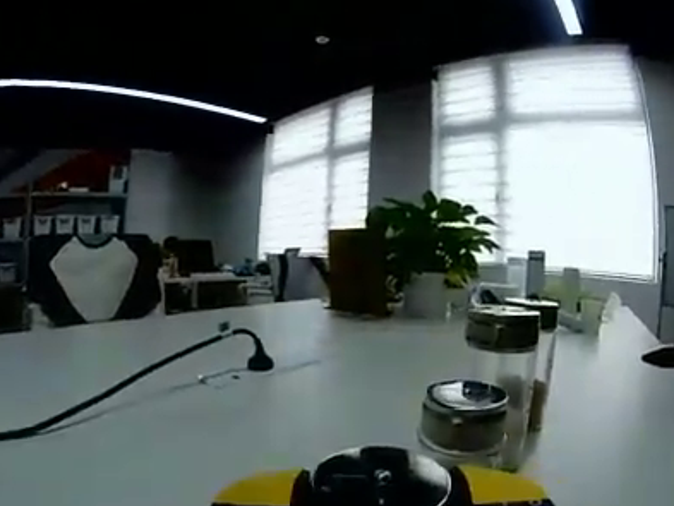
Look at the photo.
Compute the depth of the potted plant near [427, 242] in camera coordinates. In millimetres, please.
972
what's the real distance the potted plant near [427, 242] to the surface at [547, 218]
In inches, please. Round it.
64
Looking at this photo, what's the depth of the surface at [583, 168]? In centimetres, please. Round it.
195
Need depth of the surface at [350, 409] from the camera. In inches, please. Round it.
14
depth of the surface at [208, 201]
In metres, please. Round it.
4.96
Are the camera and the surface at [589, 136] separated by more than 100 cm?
yes
